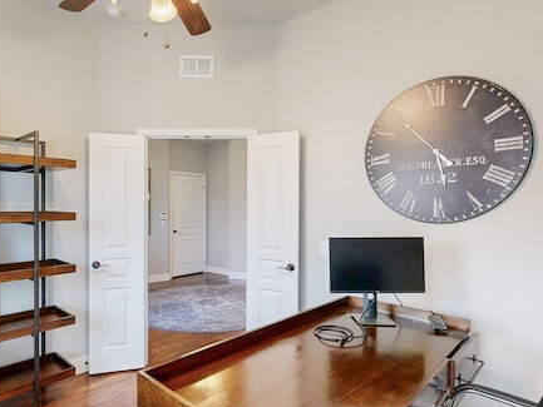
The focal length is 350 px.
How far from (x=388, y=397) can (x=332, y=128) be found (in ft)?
7.09

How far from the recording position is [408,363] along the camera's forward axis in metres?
1.68

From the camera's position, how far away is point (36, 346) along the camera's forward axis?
2204mm

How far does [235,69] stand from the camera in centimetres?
330

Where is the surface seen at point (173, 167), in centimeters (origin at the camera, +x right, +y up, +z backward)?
(-195, 71, -668)

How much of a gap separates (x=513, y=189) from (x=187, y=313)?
149 inches

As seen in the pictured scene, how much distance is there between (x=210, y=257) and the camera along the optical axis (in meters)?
7.35

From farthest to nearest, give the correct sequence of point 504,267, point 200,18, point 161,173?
point 161,173
point 504,267
point 200,18

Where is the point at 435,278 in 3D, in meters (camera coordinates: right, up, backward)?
(1.10, -0.52, -2.58)

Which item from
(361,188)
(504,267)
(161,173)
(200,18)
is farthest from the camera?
(161,173)

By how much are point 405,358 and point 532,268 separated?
42.3 inches

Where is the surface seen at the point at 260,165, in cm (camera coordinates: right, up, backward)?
(-13, 35, -327)

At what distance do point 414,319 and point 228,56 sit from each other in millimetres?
2654

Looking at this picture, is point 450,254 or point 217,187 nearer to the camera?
point 450,254

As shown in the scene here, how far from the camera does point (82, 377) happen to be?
2811 millimetres

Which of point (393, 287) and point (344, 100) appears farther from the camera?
point (344, 100)

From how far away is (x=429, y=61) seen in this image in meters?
2.60

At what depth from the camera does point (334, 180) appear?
305 centimetres

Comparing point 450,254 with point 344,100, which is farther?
point 344,100

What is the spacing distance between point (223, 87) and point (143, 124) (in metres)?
0.83

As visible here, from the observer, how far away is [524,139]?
2263 millimetres

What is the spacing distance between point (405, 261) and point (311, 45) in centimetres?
202

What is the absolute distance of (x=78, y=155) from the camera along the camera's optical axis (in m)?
2.93
